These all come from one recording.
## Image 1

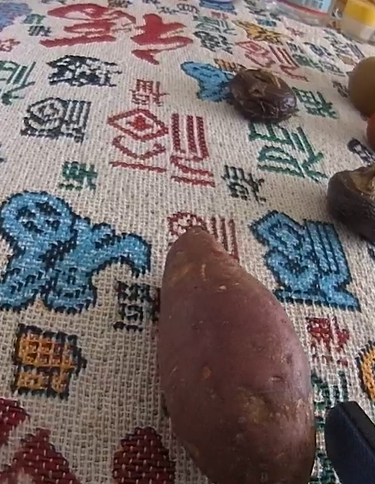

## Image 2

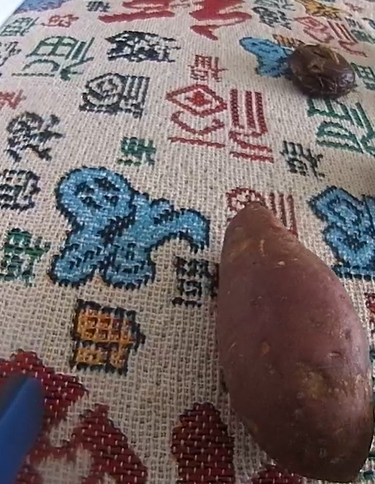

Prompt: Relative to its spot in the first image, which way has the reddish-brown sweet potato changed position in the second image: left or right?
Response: right

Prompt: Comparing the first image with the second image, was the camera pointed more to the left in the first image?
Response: no

